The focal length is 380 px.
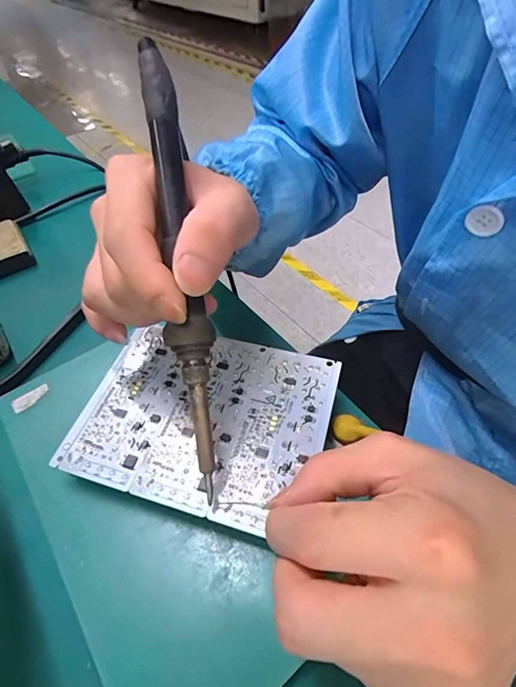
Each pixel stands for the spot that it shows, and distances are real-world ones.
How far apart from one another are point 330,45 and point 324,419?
0.969 ft

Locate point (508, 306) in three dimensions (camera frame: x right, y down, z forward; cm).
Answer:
(16.3, -2.4, 24.9)

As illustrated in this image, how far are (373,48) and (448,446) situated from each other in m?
0.335

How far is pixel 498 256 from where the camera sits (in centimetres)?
23.0

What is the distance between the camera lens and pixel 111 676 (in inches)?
6.20

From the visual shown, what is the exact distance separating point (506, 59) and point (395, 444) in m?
0.178

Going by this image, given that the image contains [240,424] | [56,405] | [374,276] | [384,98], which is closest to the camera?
[240,424]

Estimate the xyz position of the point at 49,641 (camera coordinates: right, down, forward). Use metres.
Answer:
(-0.095, 0.137, 0.176)

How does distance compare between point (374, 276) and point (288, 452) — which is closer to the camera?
point (288, 452)

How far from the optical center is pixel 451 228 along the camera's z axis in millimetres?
248

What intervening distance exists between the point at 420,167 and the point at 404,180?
0.028 metres

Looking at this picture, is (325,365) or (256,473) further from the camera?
(325,365)

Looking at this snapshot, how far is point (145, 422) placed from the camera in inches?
8.45

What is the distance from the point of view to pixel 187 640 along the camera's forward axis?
16.7cm

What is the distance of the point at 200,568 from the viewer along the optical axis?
184mm

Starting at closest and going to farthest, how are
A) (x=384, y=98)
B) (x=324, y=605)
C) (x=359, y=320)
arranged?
(x=324, y=605) < (x=384, y=98) < (x=359, y=320)

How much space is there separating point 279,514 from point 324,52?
1.118ft

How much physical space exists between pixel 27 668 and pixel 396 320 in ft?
1.382

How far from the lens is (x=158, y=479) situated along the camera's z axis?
19.5 centimetres

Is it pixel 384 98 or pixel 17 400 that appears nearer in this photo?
pixel 17 400

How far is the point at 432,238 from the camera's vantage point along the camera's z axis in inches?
10.72

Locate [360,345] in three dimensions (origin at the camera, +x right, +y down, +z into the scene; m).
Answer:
(0.125, 0.003, 0.468)

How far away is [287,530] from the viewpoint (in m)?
0.137
